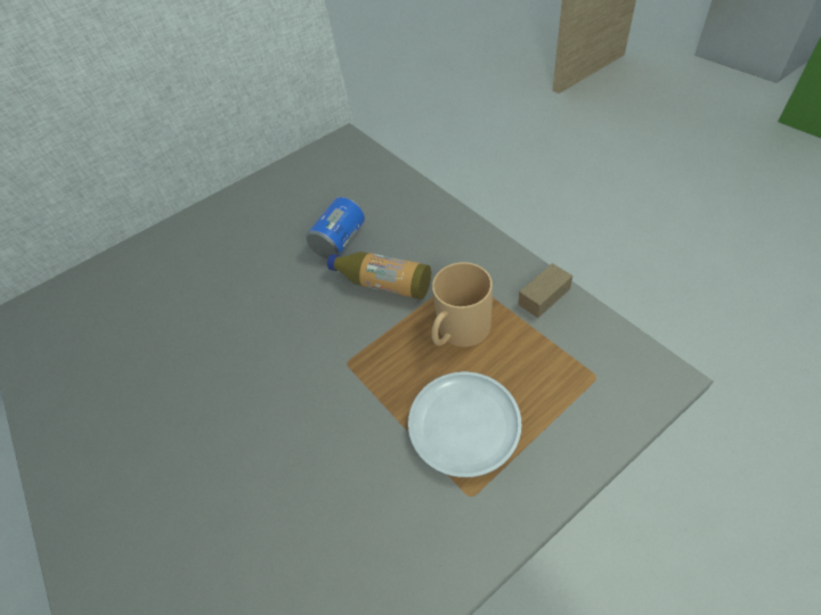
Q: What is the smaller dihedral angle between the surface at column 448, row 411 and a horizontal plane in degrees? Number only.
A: 0
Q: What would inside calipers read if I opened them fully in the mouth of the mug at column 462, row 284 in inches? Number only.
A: 3.4
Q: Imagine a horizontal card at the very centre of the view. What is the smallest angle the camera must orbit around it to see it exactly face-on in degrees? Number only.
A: 38
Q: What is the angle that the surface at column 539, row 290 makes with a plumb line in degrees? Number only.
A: 90
